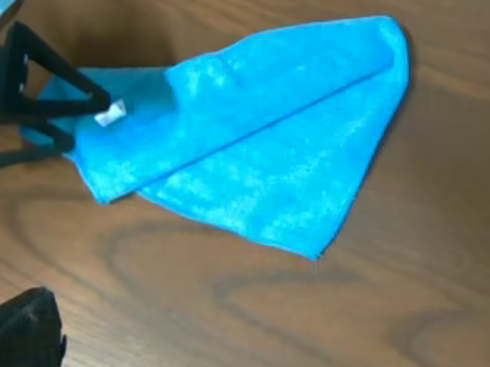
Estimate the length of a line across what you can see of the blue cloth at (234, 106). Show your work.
True size ~ 26.1 cm
Edges: (90, 68), (377, 144)
Size in the image = sqrt((377 - 90)**2 + (144 - 68)**2) = 297 px
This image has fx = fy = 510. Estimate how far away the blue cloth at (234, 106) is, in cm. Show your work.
Depth = focal length * true size / size in the image = 510 * 26.1 / 297 = 44.8 cm
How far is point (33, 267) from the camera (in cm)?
39.3
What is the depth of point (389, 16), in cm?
48.6
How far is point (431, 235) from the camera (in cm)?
39.3
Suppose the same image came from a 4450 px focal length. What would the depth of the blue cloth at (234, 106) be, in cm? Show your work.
Depth = focal length * true size / size in the image = 4450 * 26.1 / 297 = 391.1 cm
